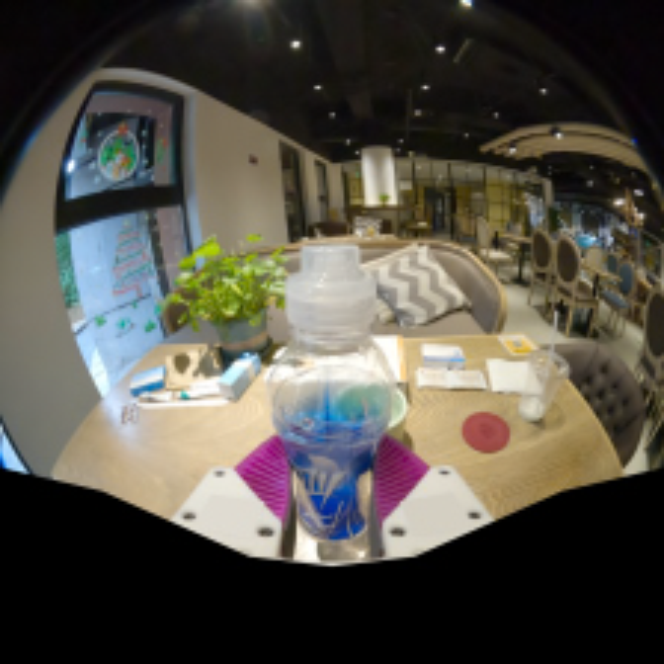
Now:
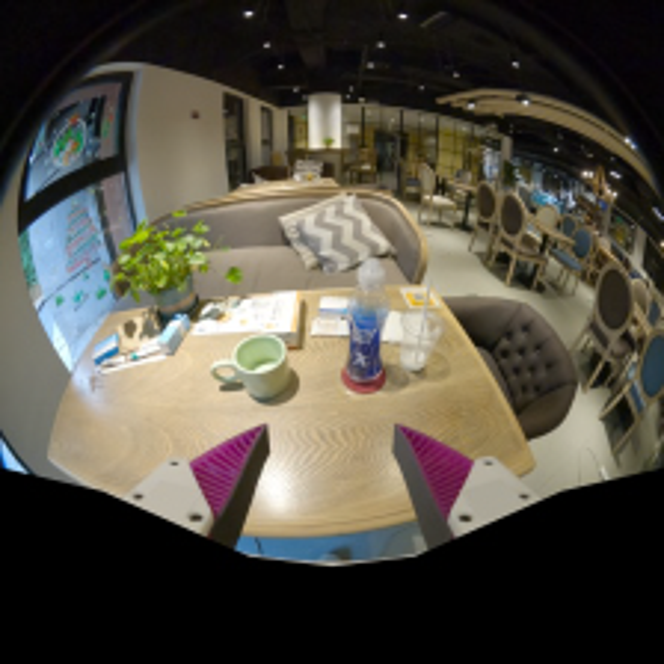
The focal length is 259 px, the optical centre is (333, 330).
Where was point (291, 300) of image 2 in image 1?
[394, 346]
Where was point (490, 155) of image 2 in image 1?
[534, 203]
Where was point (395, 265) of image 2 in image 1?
[472, 318]
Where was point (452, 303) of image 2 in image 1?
hidden
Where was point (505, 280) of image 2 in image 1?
[564, 330]
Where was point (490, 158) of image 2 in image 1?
[534, 206]
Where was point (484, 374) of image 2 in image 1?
[590, 417]
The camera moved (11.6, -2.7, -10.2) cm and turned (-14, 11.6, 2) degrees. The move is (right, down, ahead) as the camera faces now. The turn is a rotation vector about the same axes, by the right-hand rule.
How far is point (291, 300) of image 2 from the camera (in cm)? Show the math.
In image 1: (394, 346)
Lens distortion: small
Corrected for the turn = (394, 346) rotated by (14, -11.6, -2) degrees = (340, 281)
Disparity in x = 340 - 291 = 49 px
Pixels from centre = 340 - 333 = 7 px
Depth = (focal length · move right - pixels from centre · move ahead) / disparity = (259 · 11.6 - 7 · (-10.2)) / 49 = (3004.4 - (-71.4)) / 49 = 3075.8 / 49 = 62.8 cm
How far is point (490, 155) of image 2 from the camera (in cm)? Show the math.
In image 1: (534, 203)
Lens distortion: too large to triangulate
Depth by eye ≈ 457.1 cm
